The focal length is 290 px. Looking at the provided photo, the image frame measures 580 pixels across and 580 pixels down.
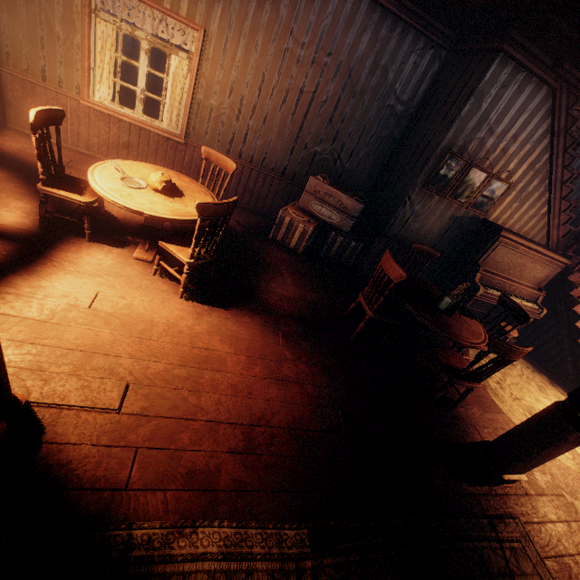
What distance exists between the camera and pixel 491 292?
17.6 feet

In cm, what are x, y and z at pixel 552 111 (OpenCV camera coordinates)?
(399, -272, 441)

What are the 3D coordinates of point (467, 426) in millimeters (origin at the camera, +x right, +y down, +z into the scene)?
(2197, 1691, 3596)

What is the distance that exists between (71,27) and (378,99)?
4849mm

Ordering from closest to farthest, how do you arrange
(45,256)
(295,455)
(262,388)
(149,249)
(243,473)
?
(243,473) → (295,455) → (262,388) → (45,256) → (149,249)

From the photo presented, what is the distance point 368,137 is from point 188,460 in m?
5.85

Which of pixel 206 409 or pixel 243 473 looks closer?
pixel 243 473

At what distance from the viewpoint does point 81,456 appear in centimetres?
188

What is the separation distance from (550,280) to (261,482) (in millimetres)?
7372

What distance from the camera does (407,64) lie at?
4.92 metres

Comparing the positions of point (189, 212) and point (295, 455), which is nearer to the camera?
point (295, 455)

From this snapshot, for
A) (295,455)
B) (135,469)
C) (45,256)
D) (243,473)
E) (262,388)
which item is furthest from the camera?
(45,256)

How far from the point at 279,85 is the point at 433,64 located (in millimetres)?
2665

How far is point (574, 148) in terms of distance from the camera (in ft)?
15.7

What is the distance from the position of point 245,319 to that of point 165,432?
1.54 meters

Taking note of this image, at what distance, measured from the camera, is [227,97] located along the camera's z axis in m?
4.90

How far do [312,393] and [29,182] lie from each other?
4.55 metres

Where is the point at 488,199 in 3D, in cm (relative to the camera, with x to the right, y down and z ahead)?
(357, -162, 520)

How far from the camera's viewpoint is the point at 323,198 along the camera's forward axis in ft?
17.1

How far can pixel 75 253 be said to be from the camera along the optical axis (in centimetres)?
322

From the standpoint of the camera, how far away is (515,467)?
2885 mm

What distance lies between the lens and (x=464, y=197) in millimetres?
5113

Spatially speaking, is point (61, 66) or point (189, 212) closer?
point (189, 212)
